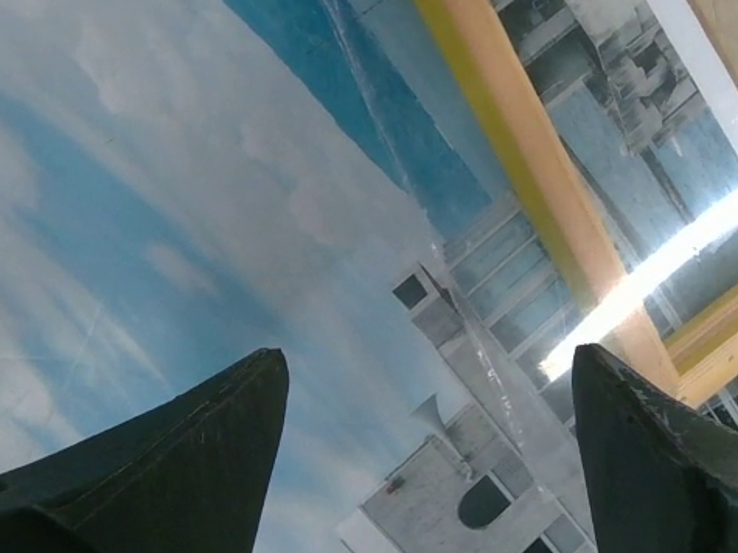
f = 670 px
Relative to the camera, pixel (463, 180) sits at a depth of two hundred twenty-eight millimetres.
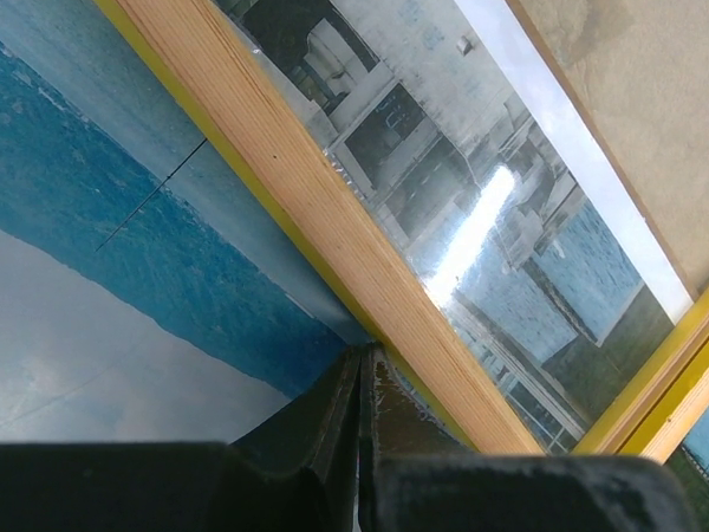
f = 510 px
Relative to the camera, pixel (214, 84) sits at a depth of one hundred nine millimetres.
